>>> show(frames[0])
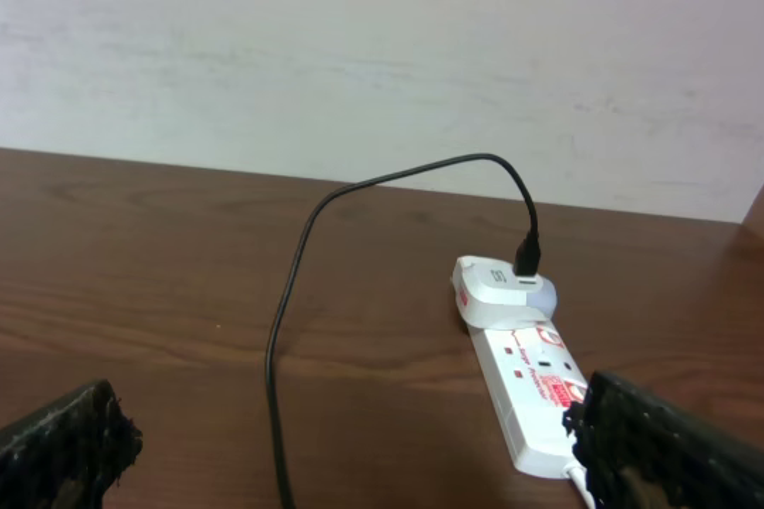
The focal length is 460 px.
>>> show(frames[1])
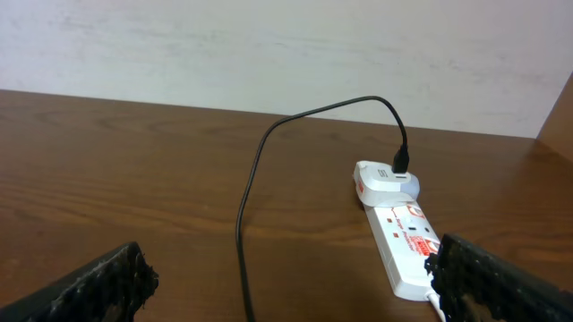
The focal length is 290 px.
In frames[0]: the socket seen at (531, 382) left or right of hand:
right
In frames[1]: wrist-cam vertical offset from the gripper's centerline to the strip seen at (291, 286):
down 147 millimetres
